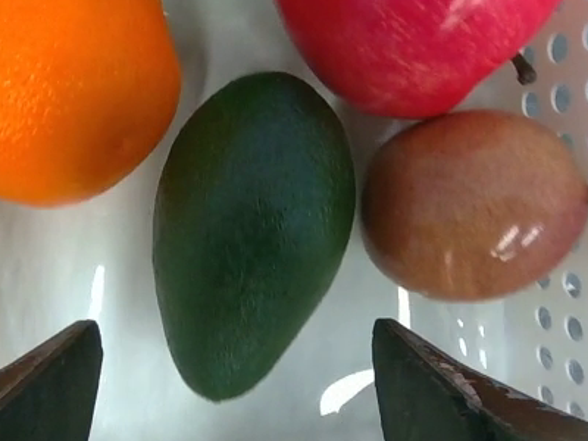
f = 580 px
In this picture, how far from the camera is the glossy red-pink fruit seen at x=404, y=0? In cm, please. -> About 13.5 centimetres.
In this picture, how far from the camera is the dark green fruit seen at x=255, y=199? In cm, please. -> About 15.4 centimetres.
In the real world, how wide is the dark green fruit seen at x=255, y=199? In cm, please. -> About 5.6 centimetres.
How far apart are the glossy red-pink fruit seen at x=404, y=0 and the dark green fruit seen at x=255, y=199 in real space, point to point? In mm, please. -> About 60 millimetres.
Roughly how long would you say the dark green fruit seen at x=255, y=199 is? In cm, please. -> About 9.6 centimetres.
